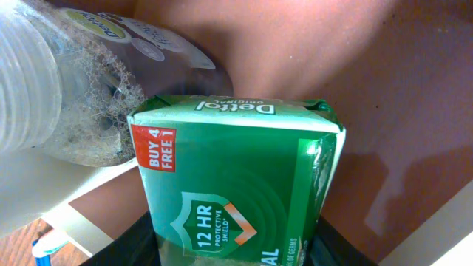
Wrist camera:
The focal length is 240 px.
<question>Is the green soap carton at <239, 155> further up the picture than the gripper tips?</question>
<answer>Yes.</answer>
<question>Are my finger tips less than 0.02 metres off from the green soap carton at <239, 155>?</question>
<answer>No.</answer>
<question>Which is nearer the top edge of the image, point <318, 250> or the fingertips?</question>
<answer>The fingertips.</answer>
